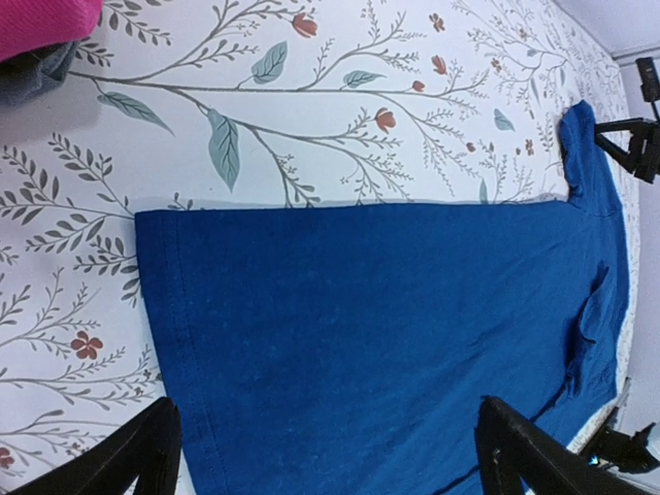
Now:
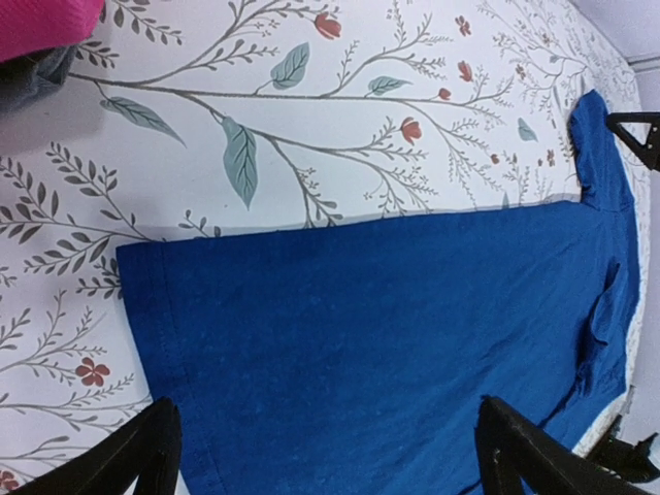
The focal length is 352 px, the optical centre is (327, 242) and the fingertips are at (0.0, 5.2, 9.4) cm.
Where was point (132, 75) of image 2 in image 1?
[126, 73]
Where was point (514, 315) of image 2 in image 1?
[501, 306]
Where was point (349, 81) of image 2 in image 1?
[324, 76]
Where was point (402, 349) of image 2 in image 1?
[393, 328]
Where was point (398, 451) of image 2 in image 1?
[389, 432]
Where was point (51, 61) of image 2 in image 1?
[53, 60]
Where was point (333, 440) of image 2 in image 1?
[327, 415]
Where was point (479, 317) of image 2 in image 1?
[467, 304]
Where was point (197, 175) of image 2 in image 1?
[184, 161]
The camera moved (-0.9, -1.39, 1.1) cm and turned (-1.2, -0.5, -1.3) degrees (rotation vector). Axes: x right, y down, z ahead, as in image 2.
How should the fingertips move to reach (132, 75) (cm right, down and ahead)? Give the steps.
Match in image 1: (126, 73)
Lens distortion: too large to triangulate
Depth by eye ~ 12.2 cm
Right of the camera ~ -8.2 cm
Down from the camera ~ -7.1 cm
Offset = (right, down, depth) - fingertips = (-8.2, -7.1, 12.2) - (0.0, 5.2, 9.4) = (-8.2, -12.3, 2.8) cm
Between the fingers? no
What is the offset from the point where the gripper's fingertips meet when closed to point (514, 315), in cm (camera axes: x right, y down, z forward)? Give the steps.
Match in image 1: (501, 306)
Lens distortion: too large to triangulate
Depth by eye ~ 24.3 cm
Right of the camera ~ 14.5 cm
Down from the camera ~ 5.6 cm
Offset = (right, down, depth) - fingertips = (14.5, 5.6, 24.3) - (0.0, 5.2, 9.4) = (14.5, 0.4, 14.9) cm
Between the fingers? no
